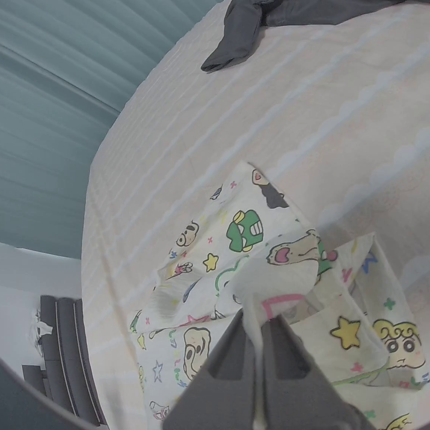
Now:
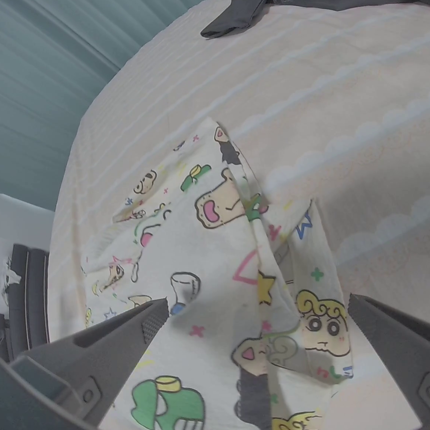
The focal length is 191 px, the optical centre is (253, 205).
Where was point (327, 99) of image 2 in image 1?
[358, 127]
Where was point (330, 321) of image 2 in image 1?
[405, 341]
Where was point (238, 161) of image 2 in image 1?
[285, 204]
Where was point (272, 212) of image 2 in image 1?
[341, 257]
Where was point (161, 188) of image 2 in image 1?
[204, 238]
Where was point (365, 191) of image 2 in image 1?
[415, 217]
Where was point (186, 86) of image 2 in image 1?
[201, 126]
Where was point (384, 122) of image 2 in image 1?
[417, 143]
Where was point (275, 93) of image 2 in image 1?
[303, 125]
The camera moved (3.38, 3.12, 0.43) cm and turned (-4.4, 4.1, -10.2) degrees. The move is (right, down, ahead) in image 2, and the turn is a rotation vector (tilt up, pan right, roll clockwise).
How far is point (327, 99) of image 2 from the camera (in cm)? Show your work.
Match in image 1: (358, 127)
Lens distortion: too large to triangulate
Depth by eye ≈ 16.6 cm
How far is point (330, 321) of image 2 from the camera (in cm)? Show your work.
Match in image 1: (405, 341)
Lens distortion: too large to triangulate
Depth by eye ≈ 10.6 cm
